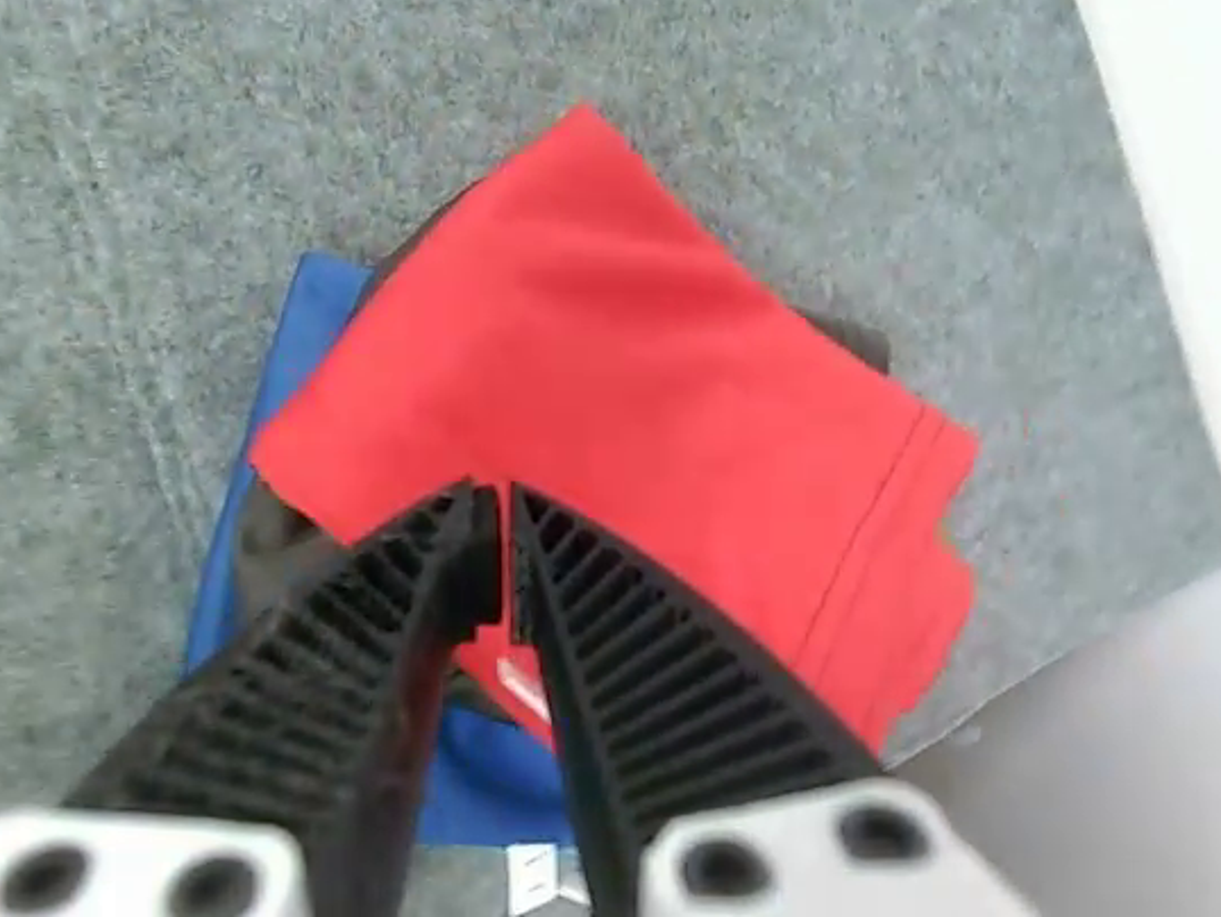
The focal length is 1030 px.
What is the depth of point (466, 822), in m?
0.278
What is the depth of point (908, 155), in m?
0.389
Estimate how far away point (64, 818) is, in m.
0.076
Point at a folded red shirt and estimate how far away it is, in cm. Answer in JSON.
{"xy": [634, 398], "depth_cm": 26.8}
